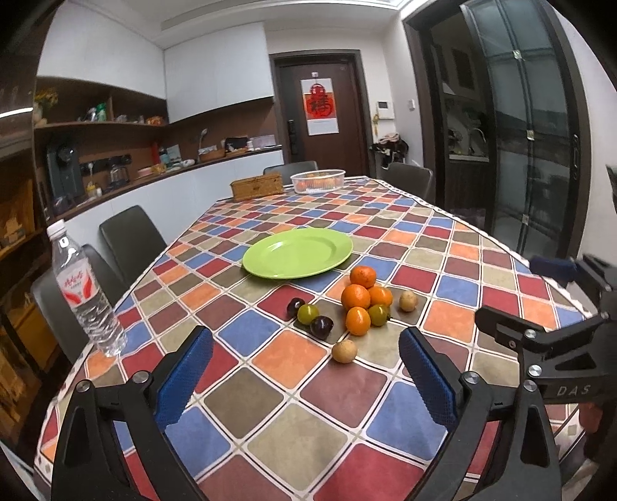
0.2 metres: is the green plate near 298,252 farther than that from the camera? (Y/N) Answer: Y
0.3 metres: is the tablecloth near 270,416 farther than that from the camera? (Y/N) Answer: N
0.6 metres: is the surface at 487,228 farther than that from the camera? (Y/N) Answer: Y
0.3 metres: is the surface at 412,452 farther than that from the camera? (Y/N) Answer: N
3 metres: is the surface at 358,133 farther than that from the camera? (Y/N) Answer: N
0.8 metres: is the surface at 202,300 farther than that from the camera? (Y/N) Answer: N
